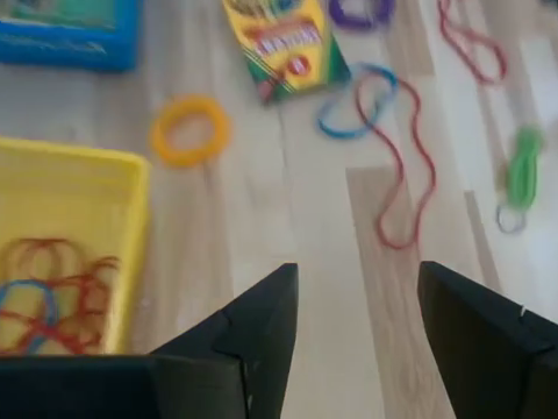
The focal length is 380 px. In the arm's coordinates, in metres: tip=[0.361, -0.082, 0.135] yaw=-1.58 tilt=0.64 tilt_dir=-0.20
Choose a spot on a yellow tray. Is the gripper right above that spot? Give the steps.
Yellow tray: pixel (38, 190)
Going straight down, the gripper lands at: (314, 303)
Offset right in the image ≈ -0.173 m
Offset up in the image ≈ 0.065 m
Image right, in the arm's axes = (cos(yaw), sin(yaw)) = (cos(-1.58), sin(-1.58)) = (-0.009, -1.000)
Image up, in the arm's axes = (-sin(yaw), cos(yaw)) = (1.000, -0.009)
Move = offset right × image right + offset up × image up = -0.173 × (-0.009, -1.000) + 0.065 × (1.000, -0.009) = (0.067, 0.172) m
Target = tip + move = (0.361, -0.082) + (0.067, 0.172) = (0.428, 0.090) m
Distance to move = √(0.067² + 0.172²) = 0.185 m
Lined up (within 0.02 m)? 0.185 ≥ 0.02, so no
